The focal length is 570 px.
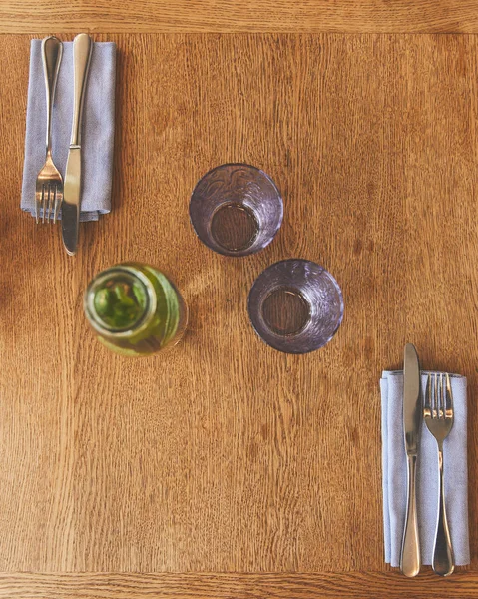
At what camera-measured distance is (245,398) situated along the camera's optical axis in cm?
78

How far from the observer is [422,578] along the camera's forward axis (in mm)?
752

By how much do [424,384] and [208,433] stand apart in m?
0.30

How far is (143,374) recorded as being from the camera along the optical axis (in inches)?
30.6

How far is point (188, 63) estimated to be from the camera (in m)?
0.81

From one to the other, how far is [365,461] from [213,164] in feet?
1.52

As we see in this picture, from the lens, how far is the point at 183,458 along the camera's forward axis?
0.77m

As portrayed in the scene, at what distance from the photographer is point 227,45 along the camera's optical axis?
2.67ft

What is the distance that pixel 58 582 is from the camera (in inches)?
29.9

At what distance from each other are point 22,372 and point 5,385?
0.03m

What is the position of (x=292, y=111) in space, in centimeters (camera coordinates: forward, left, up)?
(81, -8, 27)

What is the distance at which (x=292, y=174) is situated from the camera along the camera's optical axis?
798 millimetres

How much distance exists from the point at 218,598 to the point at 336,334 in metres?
0.39

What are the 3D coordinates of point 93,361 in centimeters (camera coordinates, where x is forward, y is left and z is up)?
(78, 20, -9)

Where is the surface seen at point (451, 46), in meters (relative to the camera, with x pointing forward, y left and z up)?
(0.81, -0.30, 0.36)

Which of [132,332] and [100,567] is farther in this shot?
[100,567]

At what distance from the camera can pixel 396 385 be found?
755mm

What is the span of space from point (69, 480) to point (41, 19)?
2.14ft

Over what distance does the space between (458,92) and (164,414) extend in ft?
2.01

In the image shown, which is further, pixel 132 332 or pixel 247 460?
pixel 247 460

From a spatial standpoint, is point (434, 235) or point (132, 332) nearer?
point (132, 332)
